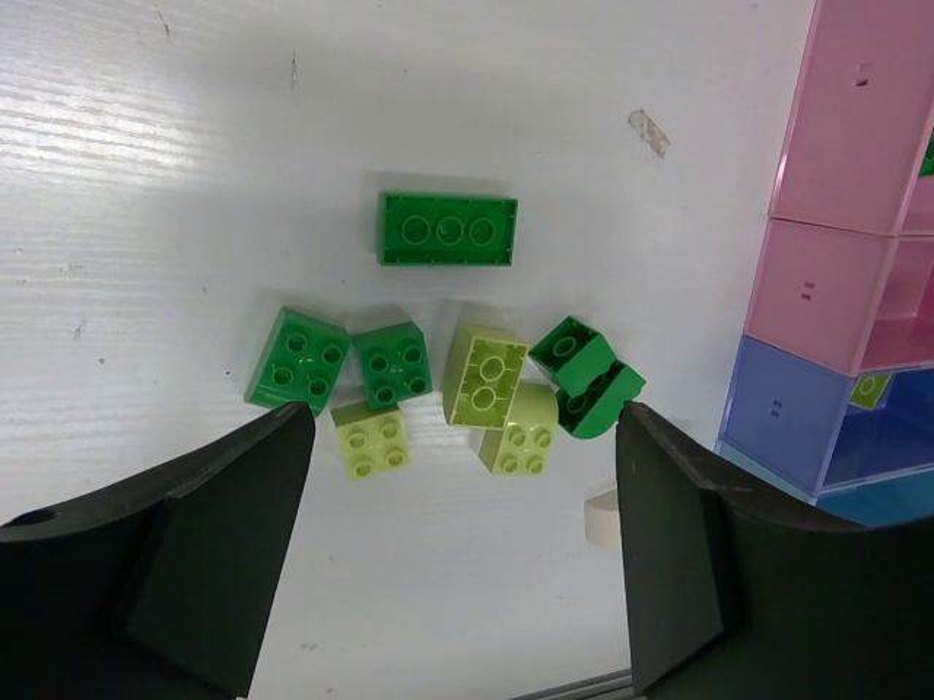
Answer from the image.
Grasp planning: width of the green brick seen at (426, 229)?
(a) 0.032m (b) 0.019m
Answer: (a)
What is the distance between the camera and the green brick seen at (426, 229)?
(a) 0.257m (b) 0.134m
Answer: (a)
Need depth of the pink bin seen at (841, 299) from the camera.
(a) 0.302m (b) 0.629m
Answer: (a)
